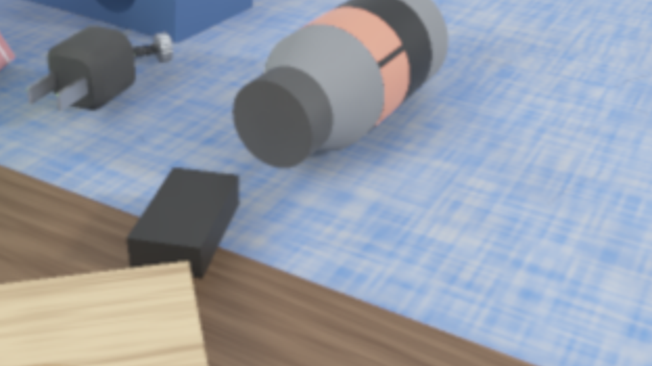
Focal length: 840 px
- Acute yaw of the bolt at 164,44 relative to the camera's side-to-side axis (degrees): 29
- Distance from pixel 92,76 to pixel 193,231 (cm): 10.3
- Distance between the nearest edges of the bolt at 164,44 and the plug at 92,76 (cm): 0.9
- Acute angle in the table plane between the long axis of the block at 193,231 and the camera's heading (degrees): 9
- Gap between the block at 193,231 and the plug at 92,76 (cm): 6.3
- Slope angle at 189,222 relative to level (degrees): 0
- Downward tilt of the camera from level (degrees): 32
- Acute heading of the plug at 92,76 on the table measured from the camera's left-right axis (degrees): 69
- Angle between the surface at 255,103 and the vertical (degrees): 0
